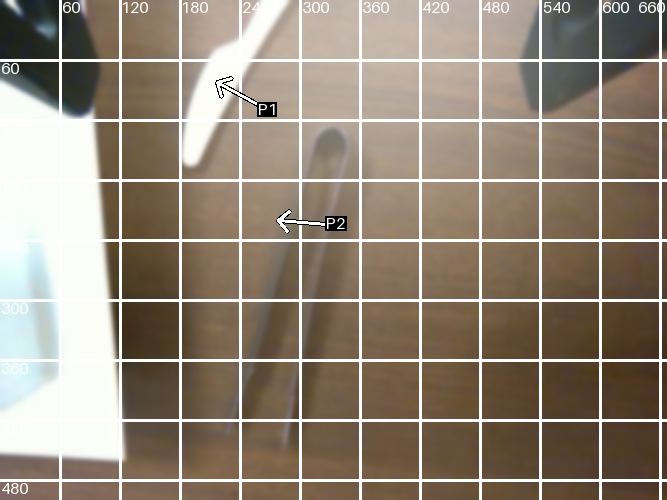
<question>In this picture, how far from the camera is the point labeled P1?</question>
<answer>It's 27.0 cm away.</answer>
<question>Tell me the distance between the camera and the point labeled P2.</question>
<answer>29.5 cm or so.</answer>
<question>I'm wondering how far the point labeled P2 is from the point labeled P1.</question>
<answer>Best guess: 9.3 cm.</answer>
